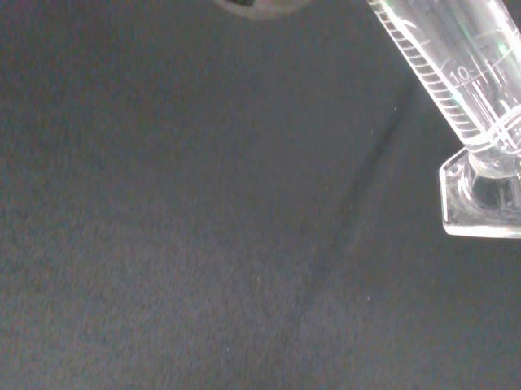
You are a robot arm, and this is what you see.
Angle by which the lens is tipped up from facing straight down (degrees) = 19
